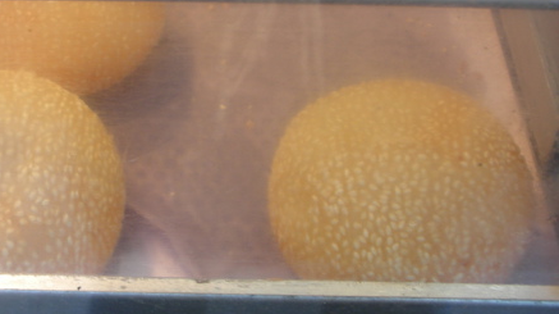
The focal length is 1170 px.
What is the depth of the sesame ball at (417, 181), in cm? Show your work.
Edge pixels: (267, 183), (532, 183)
True size ≈ 9.7 cm
Size in the image = 532 - 267 = 265 px
Depth = focal length * true size / size in the image = 1170 * 9.7 / 265 = 42.8 cm
